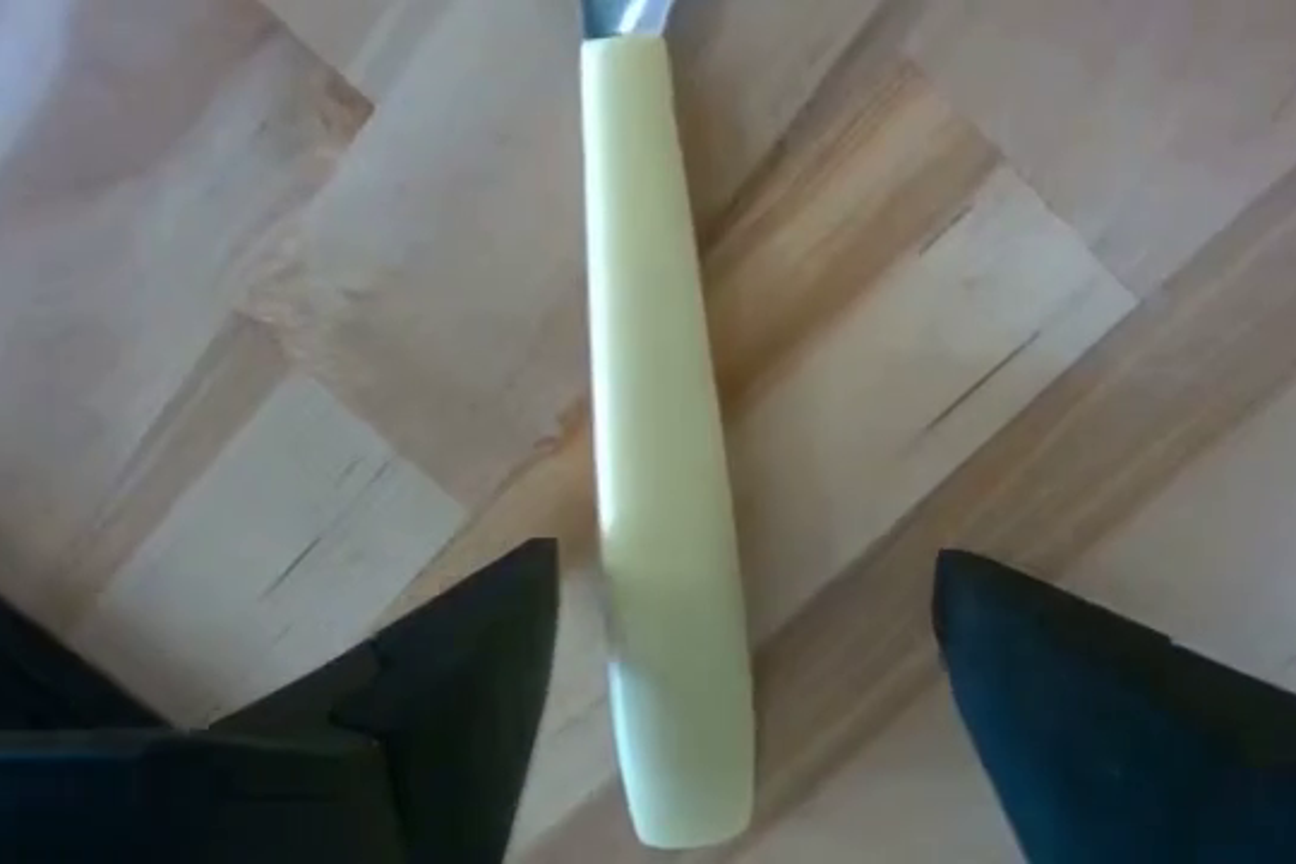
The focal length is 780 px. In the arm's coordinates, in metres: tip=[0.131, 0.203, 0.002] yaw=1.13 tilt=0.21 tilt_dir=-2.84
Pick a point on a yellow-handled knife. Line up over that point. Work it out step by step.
Yellow-handled knife: pixel (658, 433)
Going straight down, the gripper lands at: (748, 574)
Error right in the image ≈ -0.012 m
Error up in the image ≈ 0.022 m
Image right, in the arm's axes = (cos(yaw), sin(yaw)) = (cos(1.13), sin(1.13)) = (0.427, 0.904)
Image up, in the arm's axes = (-sin(yaw), cos(yaw)) = (-0.904, 0.427)
Move = error right * image right + error up * image up = -0.012 * (0.427, 0.904) + 0.022 * (-0.904, 0.427) = (-0.025, -0.001) m
Goal = tip + move = (0.131, 0.203) + (-0.025, -0.001) = (0.106, 0.202) m
Distance to move = sqrt((-0.025)^2 + (-0.001)^2) = 0.025 m
Lined up before moving (within 0.02 m)? 0.025 >= 0.02, so no
